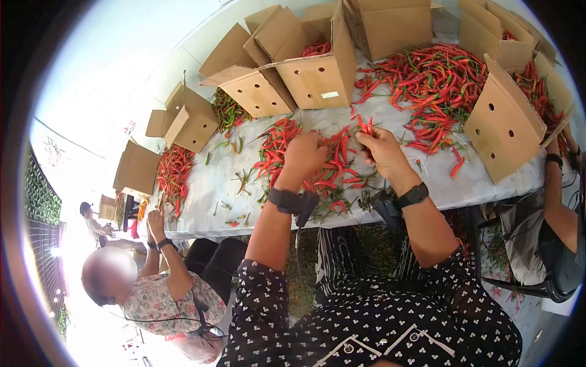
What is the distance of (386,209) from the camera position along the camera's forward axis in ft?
1.03

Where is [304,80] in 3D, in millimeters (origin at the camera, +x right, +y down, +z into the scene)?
(-13, -268, 384)

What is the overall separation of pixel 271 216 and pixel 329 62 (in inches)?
12.85

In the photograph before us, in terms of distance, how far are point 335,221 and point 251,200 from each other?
0.22m

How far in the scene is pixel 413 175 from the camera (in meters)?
0.28

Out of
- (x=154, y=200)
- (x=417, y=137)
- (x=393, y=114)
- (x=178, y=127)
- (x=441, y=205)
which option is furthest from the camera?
(x=154, y=200)

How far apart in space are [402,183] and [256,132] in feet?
1.45

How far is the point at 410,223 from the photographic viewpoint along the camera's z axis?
0.29m

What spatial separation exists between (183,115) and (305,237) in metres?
0.90

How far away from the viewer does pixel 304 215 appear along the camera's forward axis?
35.4 cm

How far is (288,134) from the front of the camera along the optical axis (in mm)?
469

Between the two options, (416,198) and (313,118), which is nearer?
(416,198)

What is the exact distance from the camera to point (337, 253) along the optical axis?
1.750 feet

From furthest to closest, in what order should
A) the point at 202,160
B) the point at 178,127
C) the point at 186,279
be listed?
the point at 202,160, the point at 186,279, the point at 178,127

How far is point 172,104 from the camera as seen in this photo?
60.5 cm

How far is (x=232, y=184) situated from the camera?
516 millimetres

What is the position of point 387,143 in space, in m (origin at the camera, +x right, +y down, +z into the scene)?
(0.133, -0.086, 0.293)

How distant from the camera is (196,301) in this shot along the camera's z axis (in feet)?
1.96

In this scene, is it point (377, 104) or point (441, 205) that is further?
point (377, 104)

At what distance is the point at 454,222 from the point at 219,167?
1064 millimetres

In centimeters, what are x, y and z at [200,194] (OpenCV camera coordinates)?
(-37.4, 0.0, 56.4)

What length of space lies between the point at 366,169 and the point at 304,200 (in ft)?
0.50
